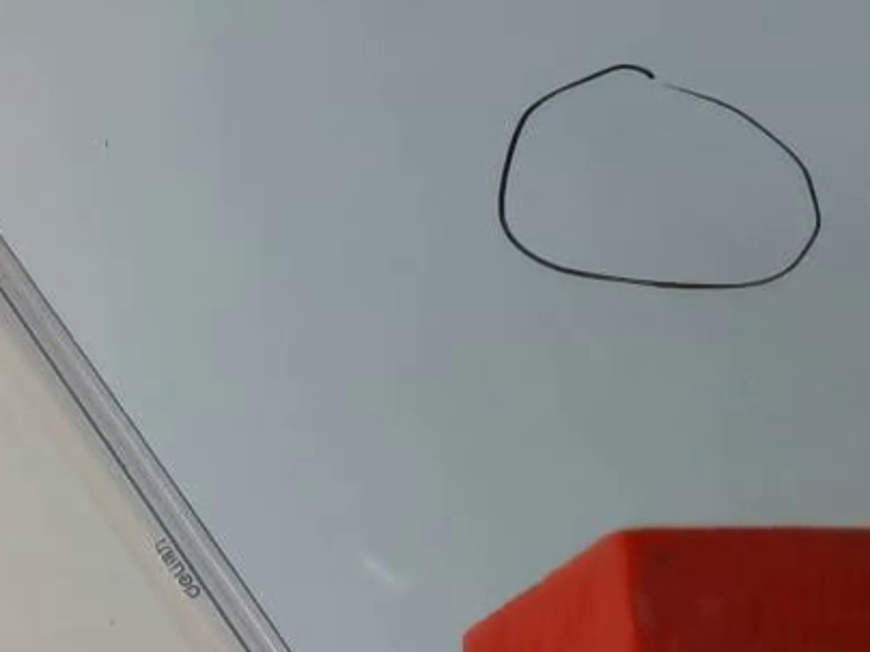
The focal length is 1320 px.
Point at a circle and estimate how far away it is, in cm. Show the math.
Location: (657, 171)
Edges: (506, 156), (817, 201)
Span in the image = sqrt((817 - 506)^2 + (201 - 156)^2) = 314 px
Physical span ≈ 10.6 cm
Depth = focal length * physical span / span in the image = 1320 * 10.6 / 314 = 44.6 cm
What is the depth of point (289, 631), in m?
0.389
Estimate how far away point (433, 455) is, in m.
0.411
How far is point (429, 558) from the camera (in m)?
0.397
